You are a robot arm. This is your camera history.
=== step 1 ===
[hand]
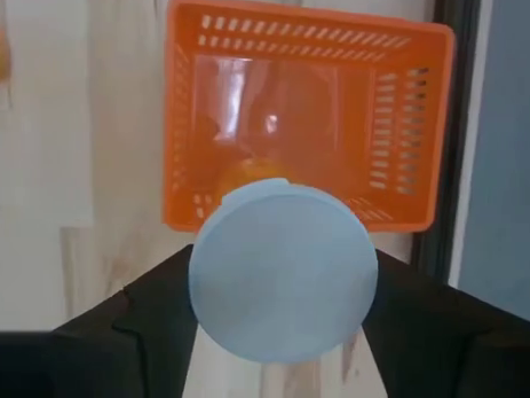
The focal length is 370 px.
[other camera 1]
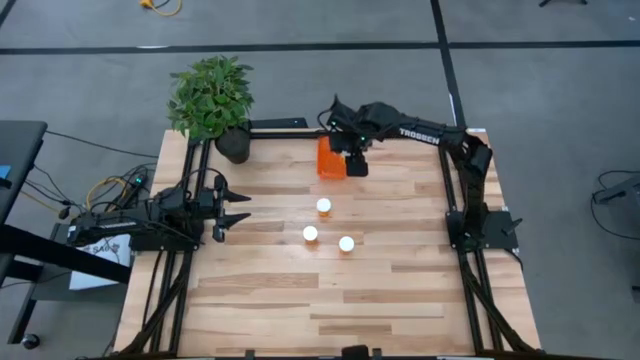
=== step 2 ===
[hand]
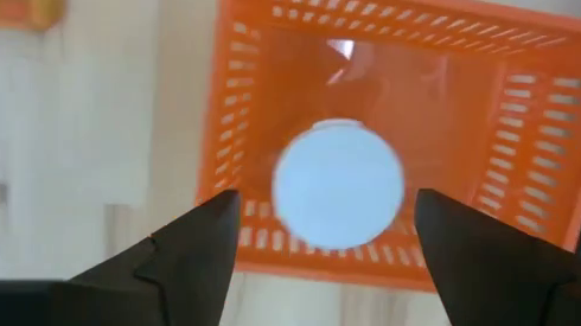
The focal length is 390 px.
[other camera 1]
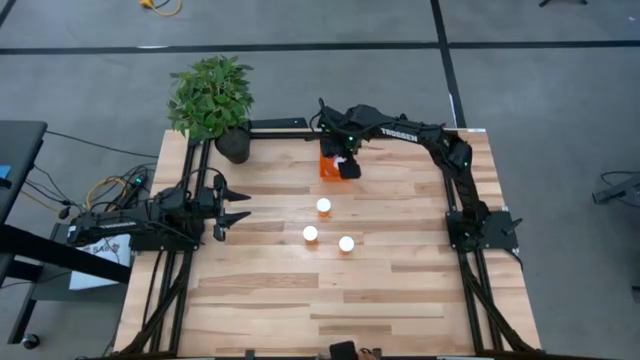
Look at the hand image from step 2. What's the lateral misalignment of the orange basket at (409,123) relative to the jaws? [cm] 4.9 cm right, approximately.
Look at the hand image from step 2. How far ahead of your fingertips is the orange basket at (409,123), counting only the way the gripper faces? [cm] Estimated 9.1 cm.
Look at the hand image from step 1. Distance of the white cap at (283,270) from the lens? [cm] Somewhere near 9.9 cm.
